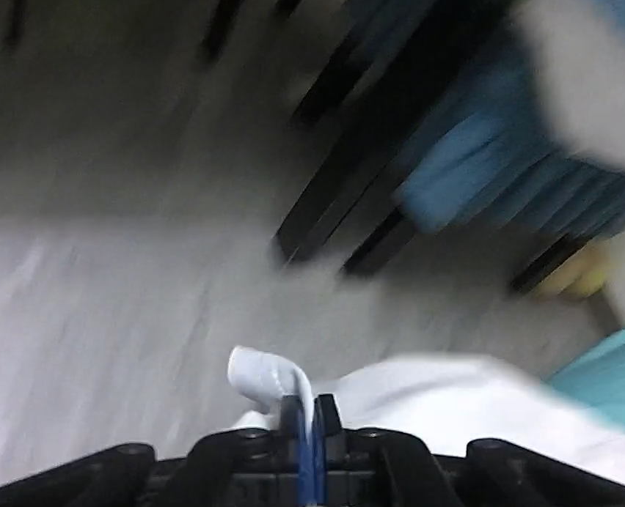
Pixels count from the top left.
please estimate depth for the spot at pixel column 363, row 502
0.090 metres
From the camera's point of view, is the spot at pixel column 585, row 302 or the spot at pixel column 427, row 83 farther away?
the spot at pixel column 585, row 302
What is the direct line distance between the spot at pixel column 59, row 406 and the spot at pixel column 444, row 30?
0.536 metres
